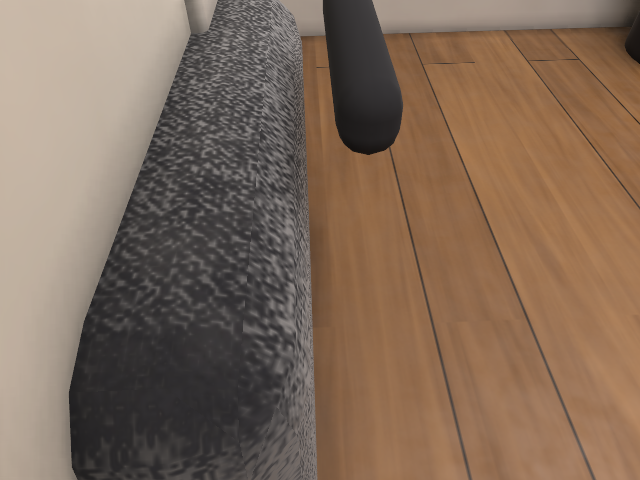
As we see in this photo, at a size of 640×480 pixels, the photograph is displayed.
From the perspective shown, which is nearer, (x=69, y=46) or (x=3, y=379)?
(x=3, y=379)

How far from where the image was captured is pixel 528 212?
0.789 m

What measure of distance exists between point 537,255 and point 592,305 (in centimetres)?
10.4

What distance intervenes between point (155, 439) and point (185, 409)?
0.017 meters

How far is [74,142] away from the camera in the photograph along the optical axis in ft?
0.690

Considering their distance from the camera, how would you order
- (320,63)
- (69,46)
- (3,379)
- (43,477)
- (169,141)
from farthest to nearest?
(320,63)
(169,141)
(69,46)
(43,477)
(3,379)

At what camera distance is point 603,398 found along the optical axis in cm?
56.1

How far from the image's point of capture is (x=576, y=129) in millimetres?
959

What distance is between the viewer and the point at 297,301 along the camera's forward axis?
0.265 metres

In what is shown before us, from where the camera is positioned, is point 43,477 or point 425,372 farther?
point 425,372

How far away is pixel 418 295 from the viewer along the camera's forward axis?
671mm

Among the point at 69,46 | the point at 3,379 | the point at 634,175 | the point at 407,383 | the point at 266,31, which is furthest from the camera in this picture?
the point at 634,175

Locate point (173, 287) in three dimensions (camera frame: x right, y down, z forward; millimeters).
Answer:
(-69, 23, 226)

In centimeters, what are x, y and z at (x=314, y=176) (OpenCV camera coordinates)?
(-1.0, -11.5, 86.4)

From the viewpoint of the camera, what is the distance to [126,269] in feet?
0.768

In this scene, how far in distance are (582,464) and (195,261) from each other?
1.620 feet

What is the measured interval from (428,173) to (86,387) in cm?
75.2

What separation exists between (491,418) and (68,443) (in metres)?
0.477

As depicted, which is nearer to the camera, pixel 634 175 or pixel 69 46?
pixel 69 46

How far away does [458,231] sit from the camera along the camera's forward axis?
760 millimetres

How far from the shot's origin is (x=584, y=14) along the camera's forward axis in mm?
1280

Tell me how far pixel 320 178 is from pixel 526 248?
1.192ft

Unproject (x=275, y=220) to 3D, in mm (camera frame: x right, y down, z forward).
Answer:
(-27, -12, 286)
